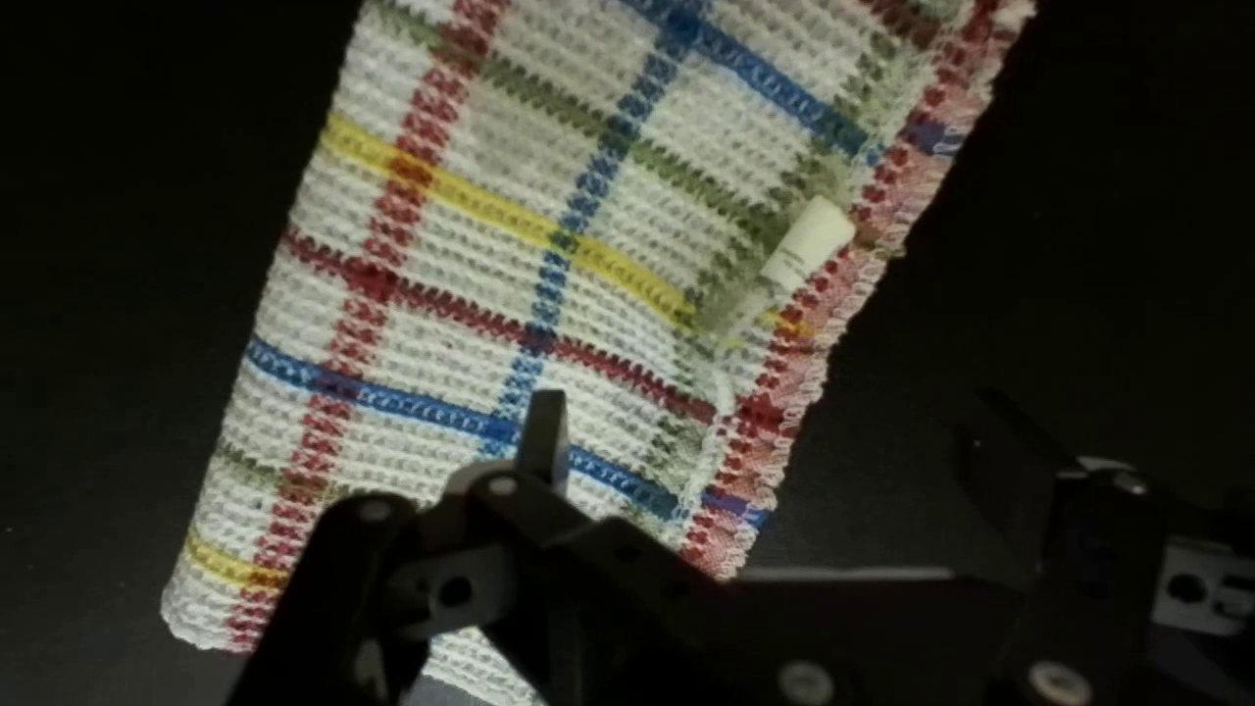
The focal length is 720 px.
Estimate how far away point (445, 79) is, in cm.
17.1
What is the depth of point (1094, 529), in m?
0.098
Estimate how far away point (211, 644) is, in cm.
19.2
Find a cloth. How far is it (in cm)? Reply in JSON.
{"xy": [577, 153], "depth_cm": 18.3}
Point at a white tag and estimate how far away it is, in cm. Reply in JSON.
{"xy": [821, 231], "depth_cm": 18.7}
